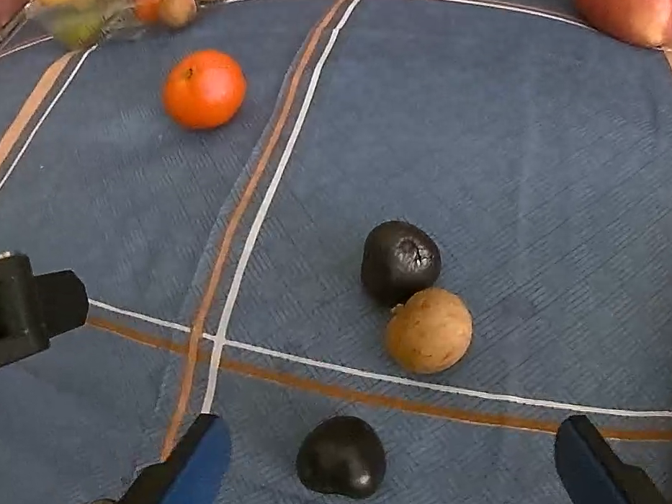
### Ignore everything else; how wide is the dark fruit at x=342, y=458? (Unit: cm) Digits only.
2.5

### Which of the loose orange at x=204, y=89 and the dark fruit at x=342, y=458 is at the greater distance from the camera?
loose orange

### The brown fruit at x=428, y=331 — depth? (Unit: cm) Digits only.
12.4

